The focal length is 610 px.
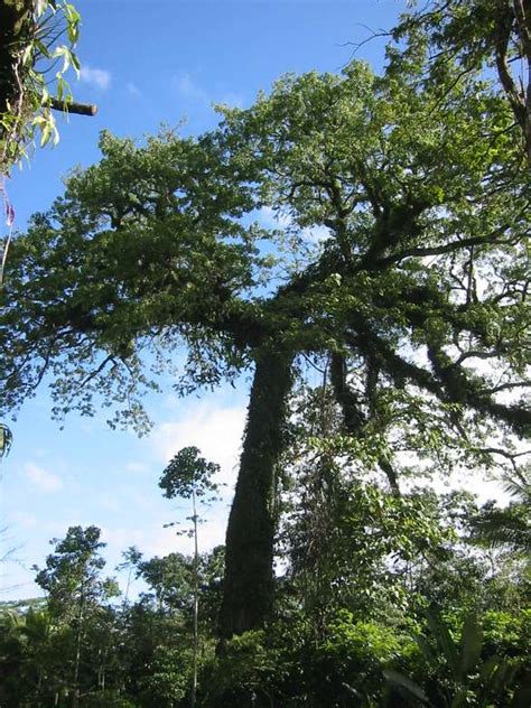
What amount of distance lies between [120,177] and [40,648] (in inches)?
464

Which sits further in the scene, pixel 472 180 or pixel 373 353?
pixel 373 353

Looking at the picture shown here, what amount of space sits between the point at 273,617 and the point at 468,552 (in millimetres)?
4819

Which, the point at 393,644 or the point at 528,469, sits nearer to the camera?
the point at 393,644

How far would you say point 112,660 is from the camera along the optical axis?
53.0 feet

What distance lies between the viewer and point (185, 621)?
18453mm

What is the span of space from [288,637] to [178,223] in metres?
7.69

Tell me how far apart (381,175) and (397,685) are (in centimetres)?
948

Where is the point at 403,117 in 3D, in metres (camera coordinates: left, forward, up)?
(-1.95, 8.55, 3.34)

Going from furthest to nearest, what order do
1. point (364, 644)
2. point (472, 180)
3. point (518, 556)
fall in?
point (472, 180) → point (518, 556) → point (364, 644)

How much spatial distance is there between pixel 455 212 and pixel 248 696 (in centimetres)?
941

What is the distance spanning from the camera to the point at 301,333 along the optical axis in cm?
1022

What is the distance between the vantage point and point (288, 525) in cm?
1000

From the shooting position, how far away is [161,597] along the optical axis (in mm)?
22328

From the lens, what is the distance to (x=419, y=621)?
7.79 m

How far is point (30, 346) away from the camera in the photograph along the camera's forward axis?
12492mm

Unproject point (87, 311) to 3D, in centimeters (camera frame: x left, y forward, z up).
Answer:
(359, 1227, 85)

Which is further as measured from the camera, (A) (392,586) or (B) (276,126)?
(B) (276,126)

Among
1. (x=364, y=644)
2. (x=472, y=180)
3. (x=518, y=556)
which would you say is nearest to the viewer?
(x=364, y=644)

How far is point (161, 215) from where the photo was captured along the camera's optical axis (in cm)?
1326

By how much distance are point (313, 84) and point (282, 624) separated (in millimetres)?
10477

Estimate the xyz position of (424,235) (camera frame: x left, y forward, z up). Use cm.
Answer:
(-348, 1331, 259)

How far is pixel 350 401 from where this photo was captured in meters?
12.5
